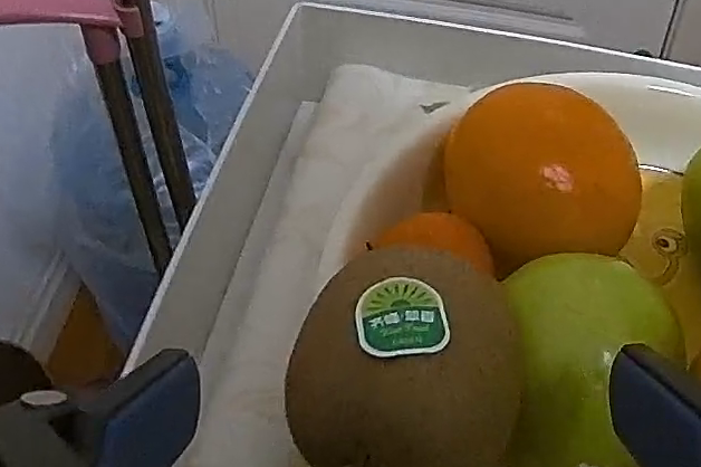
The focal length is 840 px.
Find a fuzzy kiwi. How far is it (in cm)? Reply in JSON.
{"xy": [405, 384], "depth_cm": 15.6}
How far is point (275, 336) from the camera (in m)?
0.235
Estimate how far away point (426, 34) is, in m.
0.299
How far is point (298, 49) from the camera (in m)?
0.296
